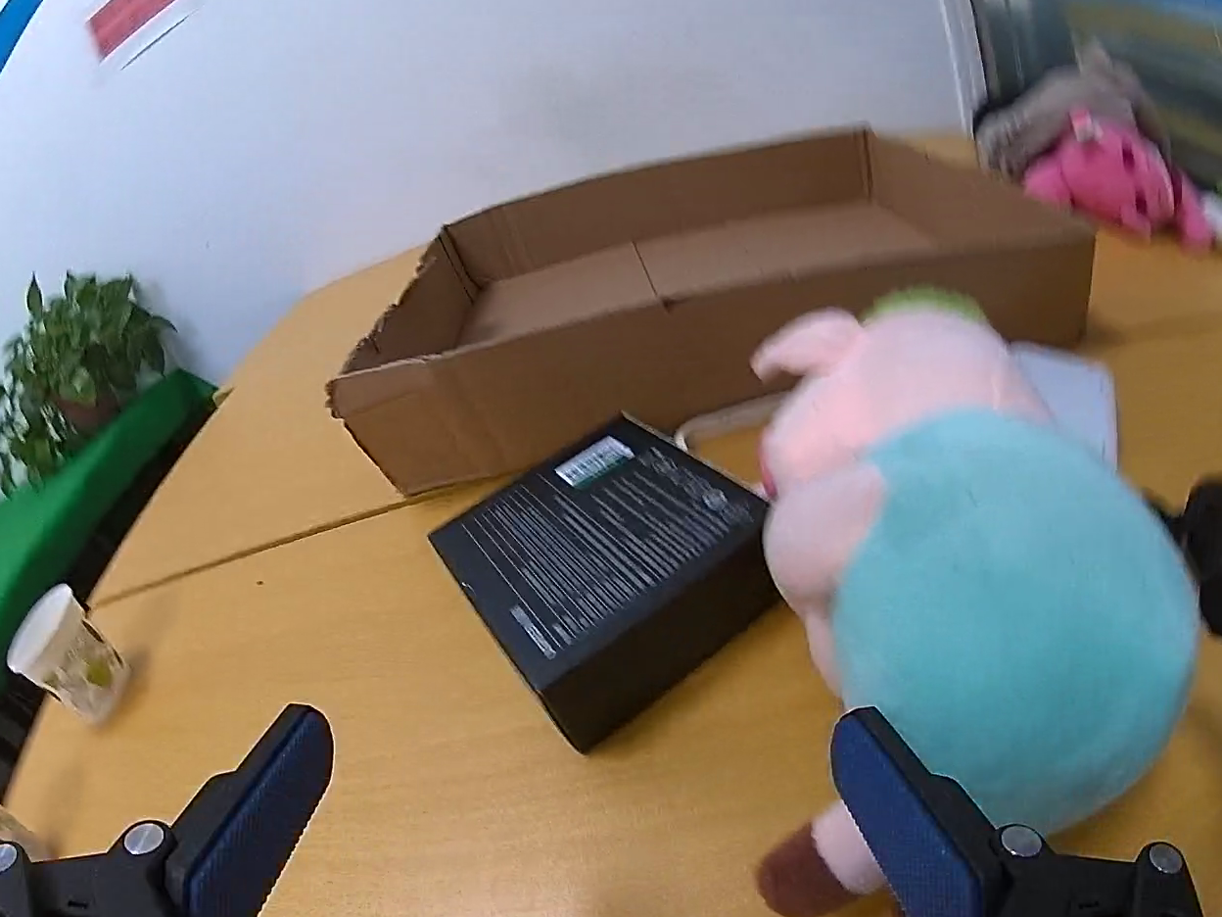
> Width across the black box near x=612, y=565, please. (in inches) Return JSON.
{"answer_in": 3.8}
> what's the real distance the open cardboard box near x=690, y=320 to the black box near x=612, y=565
(in inches) Return JSON.
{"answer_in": 4.7}
> Which of the two, the open cardboard box near x=690, y=320 or the black box near x=612, y=565, is further from the camera? Return JSON.
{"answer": "open cardboard box"}
